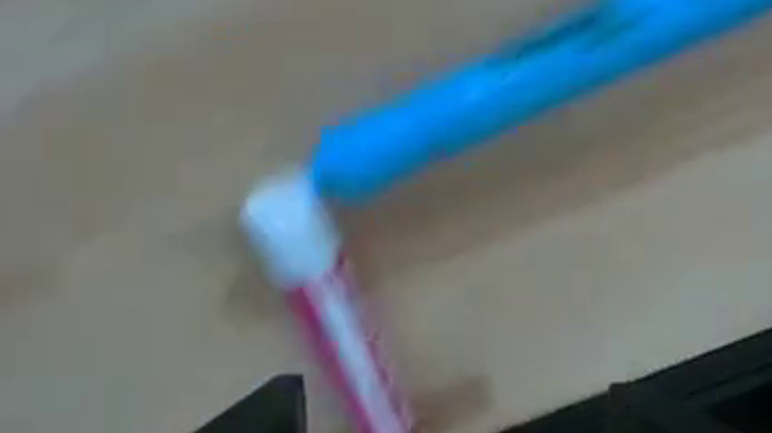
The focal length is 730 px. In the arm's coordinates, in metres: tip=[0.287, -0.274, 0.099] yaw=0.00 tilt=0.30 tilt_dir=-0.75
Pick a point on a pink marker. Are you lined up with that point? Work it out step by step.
Pink marker: at (290, 229)
Going straight down, the gripper lands at: (364, 187)
Offset right in the picture ~ -0.020 m
Offset up in the picture ~ -0.004 m
Picture right, in the arm's axes = (cos(yaw), sin(yaw)) = (cos(0.00), sin(0.00)) = (1.000, 0.000)
Picture up, in the arm's axes = (-sin(yaw), cos(yaw)) = (0.000, 1.000)
Move = offset right * picture right + offset up * picture up = -0.020 * (1.000, 0.000) + (-0.004) * (0.000, 1.000) = (-0.020, -0.004) m
New position = tip + move = (0.287, -0.274) + (-0.020, -0.004) = (0.267, -0.278) m
Distance to move = sqrt((-0.020)**2 + (-0.004)**2) = 0.02040 m
Lined up (within 0.02 m)? 0.02040 >= 0.02, so no
